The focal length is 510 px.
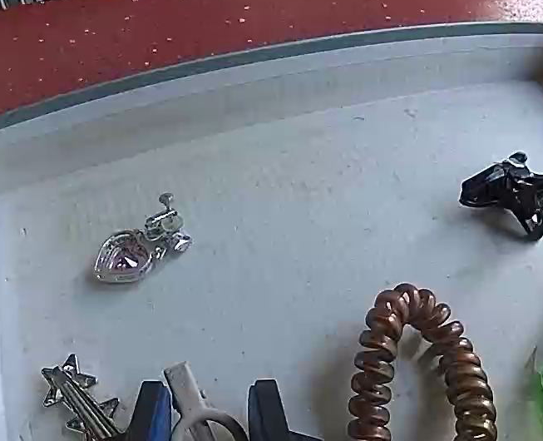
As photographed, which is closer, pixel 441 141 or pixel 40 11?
pixel 441 141

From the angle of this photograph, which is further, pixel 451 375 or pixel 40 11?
pixel 40 11

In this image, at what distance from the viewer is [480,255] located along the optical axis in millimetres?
167

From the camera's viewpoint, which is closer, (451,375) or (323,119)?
(451,375)

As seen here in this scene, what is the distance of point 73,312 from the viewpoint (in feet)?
0.494

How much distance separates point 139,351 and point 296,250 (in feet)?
0.195

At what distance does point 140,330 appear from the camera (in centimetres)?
14.7

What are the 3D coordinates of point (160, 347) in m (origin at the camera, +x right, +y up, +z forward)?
(-0.032, -0.037, 0.144)

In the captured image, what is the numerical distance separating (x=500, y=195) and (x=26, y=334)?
166 mm

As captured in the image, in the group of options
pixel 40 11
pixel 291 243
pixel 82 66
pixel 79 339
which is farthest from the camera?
pixel 40 11

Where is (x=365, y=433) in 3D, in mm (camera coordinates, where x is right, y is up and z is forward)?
(25, -52, 119)

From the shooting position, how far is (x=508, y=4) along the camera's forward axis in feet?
1.001

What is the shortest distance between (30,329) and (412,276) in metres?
0.124

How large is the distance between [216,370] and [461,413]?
0.225 ft

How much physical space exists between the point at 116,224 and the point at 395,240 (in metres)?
0.095

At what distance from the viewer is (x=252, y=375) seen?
13.9cm

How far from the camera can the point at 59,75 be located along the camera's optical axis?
24.0cm

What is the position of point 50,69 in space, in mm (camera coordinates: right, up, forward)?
(-114, 82, 244)

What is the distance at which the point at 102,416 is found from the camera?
0.411 ft

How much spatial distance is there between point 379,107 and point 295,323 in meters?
0.109

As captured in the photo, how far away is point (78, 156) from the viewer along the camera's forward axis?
0.183 meters

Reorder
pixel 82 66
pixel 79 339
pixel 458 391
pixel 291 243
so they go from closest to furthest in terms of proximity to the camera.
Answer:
pixel 458 391 < pixel 79 339 < pixel 291 243 < pixel 82 66

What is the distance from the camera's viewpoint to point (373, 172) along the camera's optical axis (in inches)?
7.46
